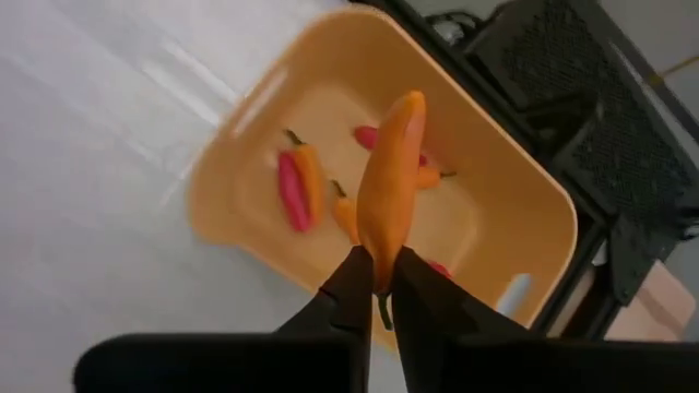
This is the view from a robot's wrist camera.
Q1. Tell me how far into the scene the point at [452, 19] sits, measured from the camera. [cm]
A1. 84.9

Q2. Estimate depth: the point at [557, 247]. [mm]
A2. 226

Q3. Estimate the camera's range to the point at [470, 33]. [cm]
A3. 79.7

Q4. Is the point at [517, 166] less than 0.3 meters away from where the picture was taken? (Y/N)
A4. Y

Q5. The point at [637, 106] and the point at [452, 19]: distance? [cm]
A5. 43.5

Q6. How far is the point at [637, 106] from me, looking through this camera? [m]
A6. 0.696

